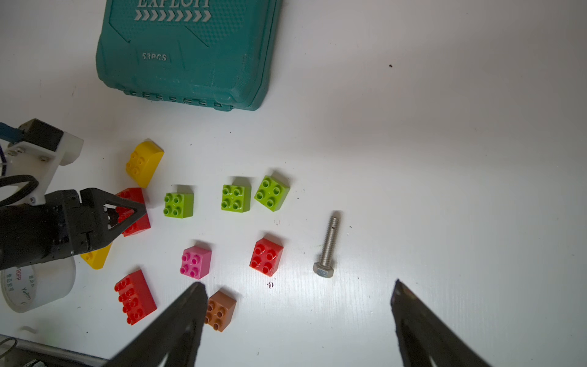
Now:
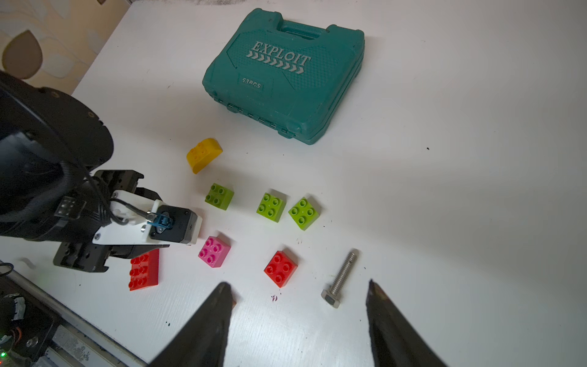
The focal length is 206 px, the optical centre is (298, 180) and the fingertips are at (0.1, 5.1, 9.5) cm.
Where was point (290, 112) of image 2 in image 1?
[213, 79]
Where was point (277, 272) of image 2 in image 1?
[263, 263]
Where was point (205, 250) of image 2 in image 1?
[186, 265]
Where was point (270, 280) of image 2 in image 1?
[259, 273]
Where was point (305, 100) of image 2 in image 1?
[225, 56]
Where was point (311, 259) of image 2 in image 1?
[294, 236]
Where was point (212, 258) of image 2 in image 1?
[195, 271]
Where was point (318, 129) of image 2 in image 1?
[255, 89]
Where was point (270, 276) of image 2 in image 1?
[257, 269]
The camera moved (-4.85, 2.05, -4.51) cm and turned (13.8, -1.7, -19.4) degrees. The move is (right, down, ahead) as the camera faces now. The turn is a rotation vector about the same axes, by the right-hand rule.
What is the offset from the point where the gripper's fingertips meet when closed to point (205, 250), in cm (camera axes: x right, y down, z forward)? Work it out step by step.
Same point in image 1: (186, 265)
Lens distortion: small
With the camera's turn undone = (186, 265) rotated by (-13.8, 1.7, 19.4) degrees = (149, 279)
Shift in x = 149 − 205 = -56 px
Pixels from centre = 149 − 298 = -149 px
Depth = (focal length × move right − pixels from centre × move ahead) / shift = (206 × (-4.85) − (-149) × (-4.51)) / (-56) = (-999.1 − 671.99) / (-56) = -1671.09 / (-56) = 29.8 cm
Right of the camera ≈ -13.4 cm
Down from the camera ≈ 9.5 cm
Offset = (right, down, depth) − fingertips = (-13.4, 9.5, 29.8) − (0.1, 5.1, 9.5) = (-13.5, 4.4, 20.3) cm
Between the fingers? no
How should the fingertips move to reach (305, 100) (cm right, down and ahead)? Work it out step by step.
Same point in image 1: (225, 56)
Lens distortion: small, but non-square pixels can throw off triangulation
Depth by eye ≈ 31.0 cm
Right of the camera ≈ 1.1 cm
Down from the camera ≈ -11.3 cm
Offset = (right, down, depth) − fingertips = (1.1, -11.3, 31.0) − (0.1, 5.1, 9.5) = (1.0, -16.4, 21.5) cm
Between the fingers? no
